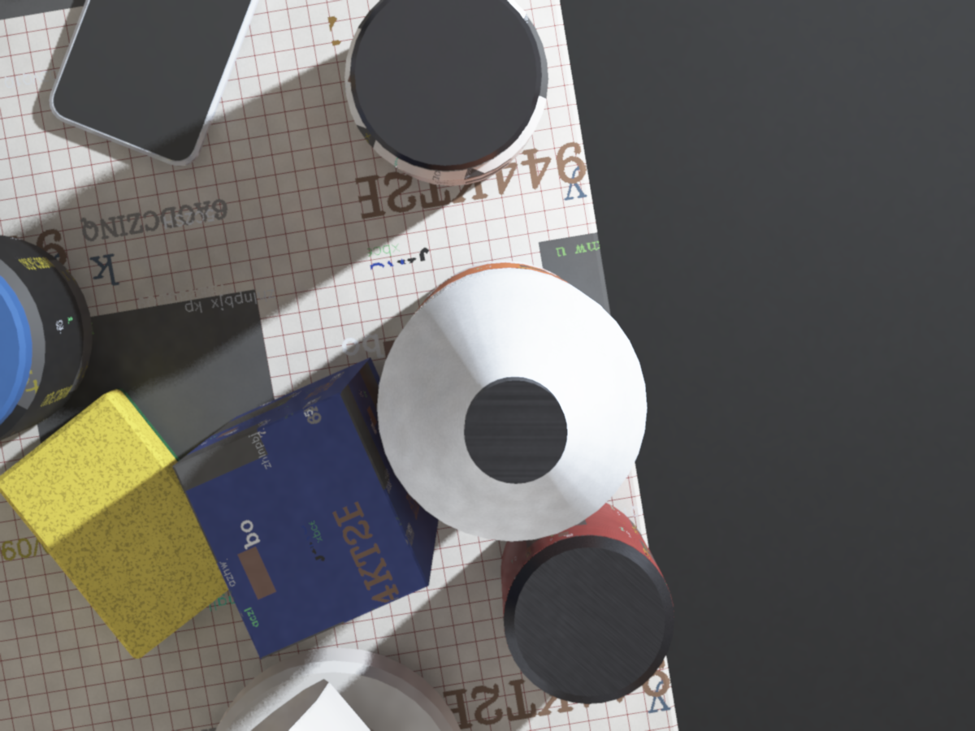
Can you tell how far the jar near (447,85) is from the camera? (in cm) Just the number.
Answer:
75.4
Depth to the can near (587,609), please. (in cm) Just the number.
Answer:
77.7
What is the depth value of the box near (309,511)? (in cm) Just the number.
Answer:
70.9
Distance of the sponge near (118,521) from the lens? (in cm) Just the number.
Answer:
86.6
